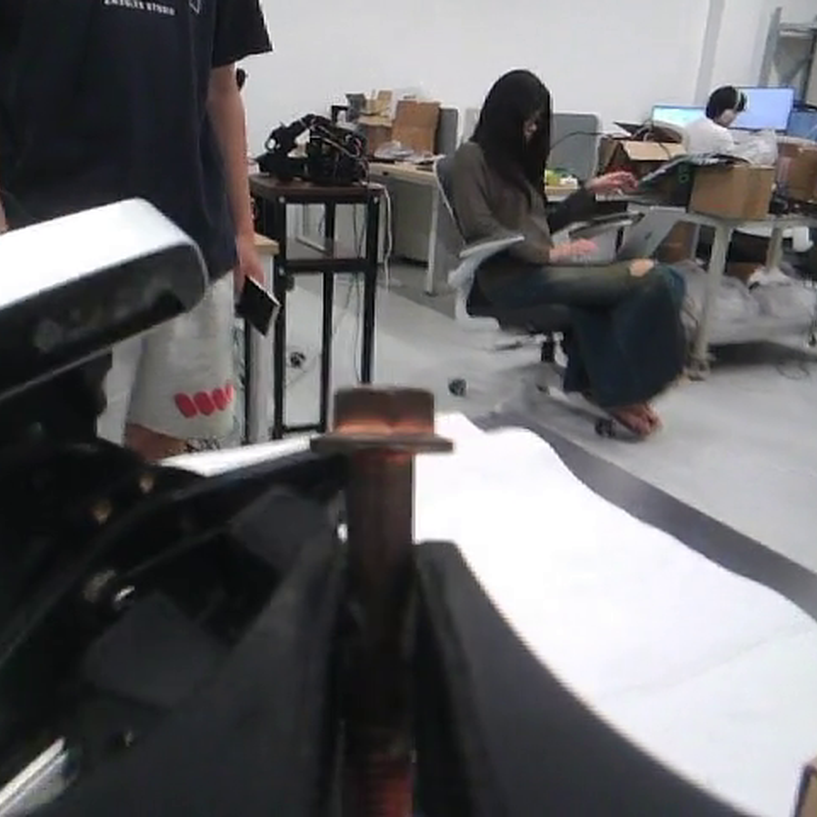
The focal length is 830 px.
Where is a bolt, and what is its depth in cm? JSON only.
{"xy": [385, 426], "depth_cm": 11.2}
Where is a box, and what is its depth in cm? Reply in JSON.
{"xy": [737, 191], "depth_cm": 336.3}
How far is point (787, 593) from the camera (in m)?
0.573
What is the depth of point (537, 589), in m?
0.559
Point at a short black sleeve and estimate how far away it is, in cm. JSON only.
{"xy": [240, 34], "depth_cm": 127.3}
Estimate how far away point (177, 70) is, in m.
1.138
